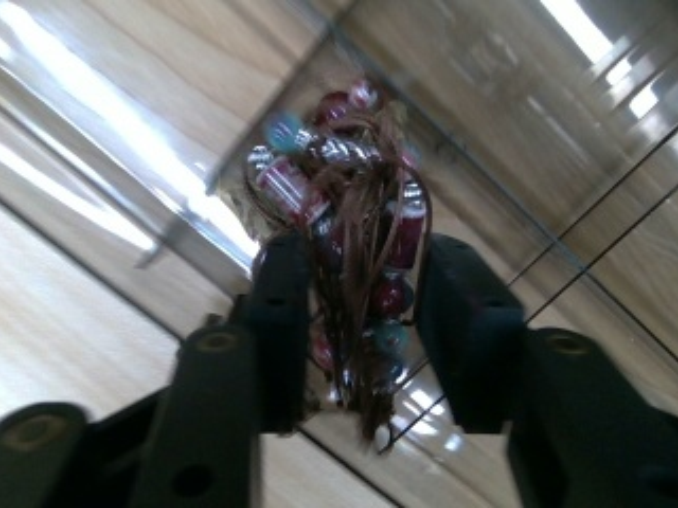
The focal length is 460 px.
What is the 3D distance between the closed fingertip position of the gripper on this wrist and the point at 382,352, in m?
0.02

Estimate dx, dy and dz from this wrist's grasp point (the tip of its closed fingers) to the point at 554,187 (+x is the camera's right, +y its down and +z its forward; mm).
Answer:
(46, -25, 1)

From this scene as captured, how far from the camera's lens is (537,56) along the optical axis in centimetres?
10.5

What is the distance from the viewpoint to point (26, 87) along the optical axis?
10.7cm

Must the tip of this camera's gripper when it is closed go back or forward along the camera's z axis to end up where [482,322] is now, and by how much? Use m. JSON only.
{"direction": "back", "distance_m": 0.039}

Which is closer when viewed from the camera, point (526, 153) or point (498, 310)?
point (498, 310)

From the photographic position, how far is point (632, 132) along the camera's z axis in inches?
4.33

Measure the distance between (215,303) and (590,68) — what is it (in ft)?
0.35

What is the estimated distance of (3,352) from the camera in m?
0.12

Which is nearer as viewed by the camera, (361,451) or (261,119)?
(261,119)

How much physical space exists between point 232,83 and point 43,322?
82 mm

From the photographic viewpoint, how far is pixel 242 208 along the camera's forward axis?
0.11m

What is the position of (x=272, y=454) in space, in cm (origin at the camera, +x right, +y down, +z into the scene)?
(-2.0, 5.8, 13.3)

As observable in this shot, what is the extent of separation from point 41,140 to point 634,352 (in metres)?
0.16

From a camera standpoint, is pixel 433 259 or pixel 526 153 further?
pixel 526 153

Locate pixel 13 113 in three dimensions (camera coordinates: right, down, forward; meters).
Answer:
(-0.079, -0.034, 0.108)

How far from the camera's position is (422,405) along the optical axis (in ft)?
0.42

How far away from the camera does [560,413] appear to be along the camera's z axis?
0.193 feet

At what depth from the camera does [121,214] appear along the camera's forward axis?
0.12 meters

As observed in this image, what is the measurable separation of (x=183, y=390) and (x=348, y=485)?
0.09 metres

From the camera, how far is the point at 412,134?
10.7cm

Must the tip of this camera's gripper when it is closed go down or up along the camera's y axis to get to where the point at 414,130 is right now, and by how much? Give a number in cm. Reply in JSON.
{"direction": "up", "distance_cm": 3.8}

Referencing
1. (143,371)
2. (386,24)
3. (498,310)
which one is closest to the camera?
(498,310)

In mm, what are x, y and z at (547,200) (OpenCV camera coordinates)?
(51, -13, 114)

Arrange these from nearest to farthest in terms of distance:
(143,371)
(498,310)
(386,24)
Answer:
(498,310) → (386,24) → (143,371)

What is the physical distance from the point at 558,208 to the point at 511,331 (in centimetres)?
5.4
